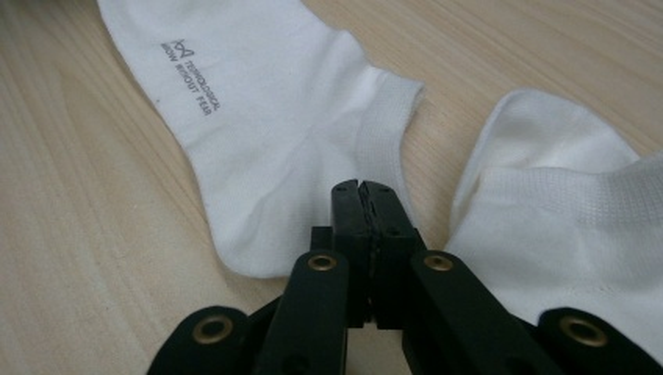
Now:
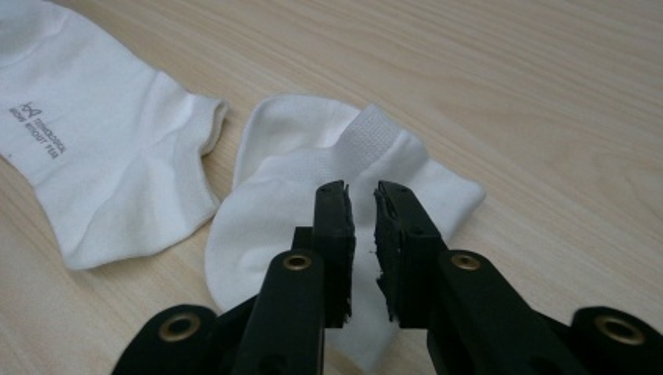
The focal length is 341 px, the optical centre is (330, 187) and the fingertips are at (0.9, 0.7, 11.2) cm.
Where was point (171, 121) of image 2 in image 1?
[348, 97]
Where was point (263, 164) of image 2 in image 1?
[492, 176]
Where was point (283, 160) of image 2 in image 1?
[528, 178]
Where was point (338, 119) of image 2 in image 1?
[578, 132]
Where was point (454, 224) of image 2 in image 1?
out of view
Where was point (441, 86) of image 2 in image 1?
out of view
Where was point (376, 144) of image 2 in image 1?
out of view
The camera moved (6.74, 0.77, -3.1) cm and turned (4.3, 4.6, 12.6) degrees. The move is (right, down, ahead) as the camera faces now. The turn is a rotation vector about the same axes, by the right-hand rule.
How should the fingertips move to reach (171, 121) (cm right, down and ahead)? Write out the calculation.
In image 1: (348, 97)
Lens distortion: small
Without the rotation = (348, 97) rotated by (-4.3, -4.6, -12.6) degrees = (304, 125)
Parallax in x = 304 - 171 = 133 px
Pixels from centre = 304 - 330 = -26 px
Depth = (focal length · move right - pixels from centre · move ahead) / parallax = (341 · 6.74 - (-26) · (-3.1)) / 133 = (2298.34 - 80.6) / 133 = 2217.74 / 133 = 16.7 cm
Right of the camera = (x - centre x) · depth / focal length = (171 - 330) · 16.7 / 341 = -7.8 cm
Down from the camera = (y - centre y) · depth / focal length = (121 - 187) · 16.7 / 341 = -3.2 cm
Offset = (right, down, depth) - fingertips = (-7.8, -3.2, 16.7) - (0.9, 0.7, 11.2) = (-8.7, -3.9, 5.5) cm
Between the fingers? no
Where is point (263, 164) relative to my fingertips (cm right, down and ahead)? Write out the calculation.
In image 1: (492, 176)
Lens distortion: small
Without the rotation = (492, 176) rotated by (-4.3, -4.6, -12.6) degrees = (456, 170)
Parallax in x = 456 - 263 = 193 px
Pixels from centre = 456 - 330 = 126 px
Depth = (focal length · move right - pixels from centre · move ahead) / parallax = (341 · 6.74 - 126 · (-3.1)) / 193 = (2298.34 - (-390.6)) / 193 = 2688.94 / 193 = 13.9 cm
Right of the camera = (x - centre x) · depth / focal length = (263 - 330) · 13.9 / 341 = -2.7 cm
Down from the camera = (y - centre y) · depth / focal length = (164 - 187) · 13.9 / 341 = -0.9 cm
Offset = (right, down, depth) - fingertips = (-2.7, -0.9, 13.9) - (0.9, 0.7, 11.2) = (-3.6, -1.6, 2.7) cm
Between the fingers? no
